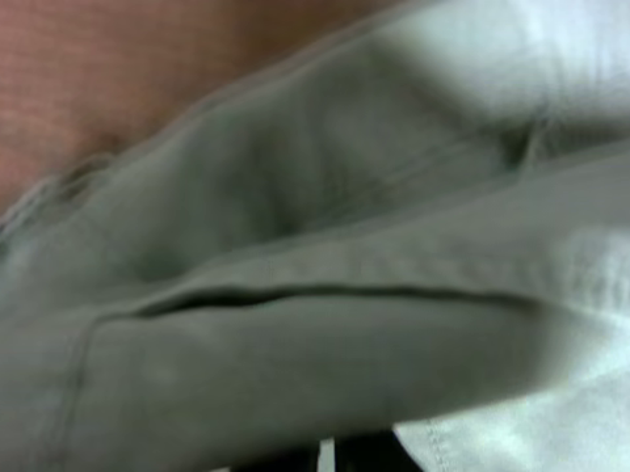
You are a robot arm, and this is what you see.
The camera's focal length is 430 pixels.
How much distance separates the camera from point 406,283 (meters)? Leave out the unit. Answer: 0.149
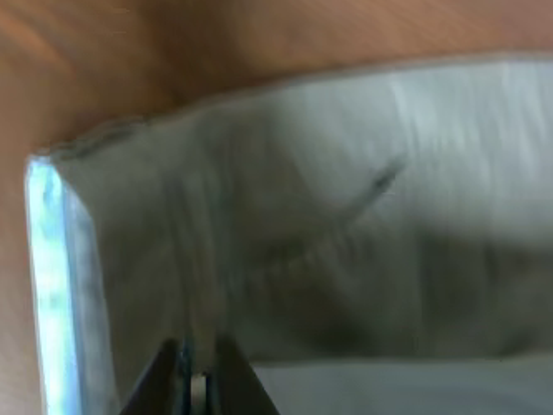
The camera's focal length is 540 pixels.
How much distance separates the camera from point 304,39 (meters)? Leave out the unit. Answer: 0.292
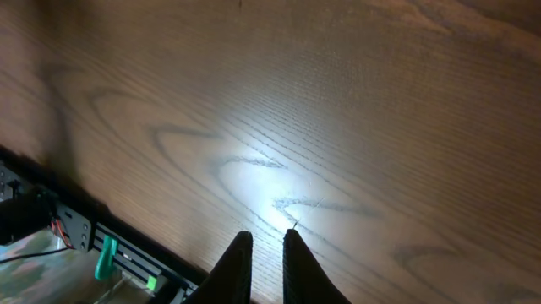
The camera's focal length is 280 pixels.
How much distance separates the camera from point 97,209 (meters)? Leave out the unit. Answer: 0.433
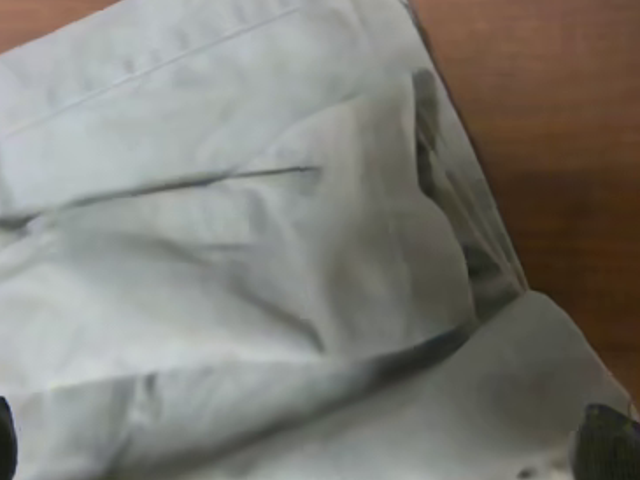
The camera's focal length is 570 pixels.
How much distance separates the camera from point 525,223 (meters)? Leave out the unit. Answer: 0.203
